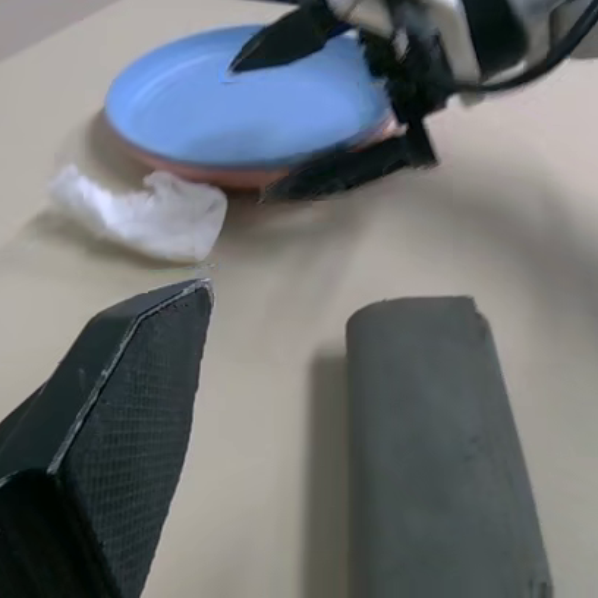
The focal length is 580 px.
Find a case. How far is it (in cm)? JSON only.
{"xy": [433, 452], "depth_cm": 18.5}
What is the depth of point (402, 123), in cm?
28.0
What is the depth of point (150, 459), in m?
0.074
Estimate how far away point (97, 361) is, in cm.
6.8
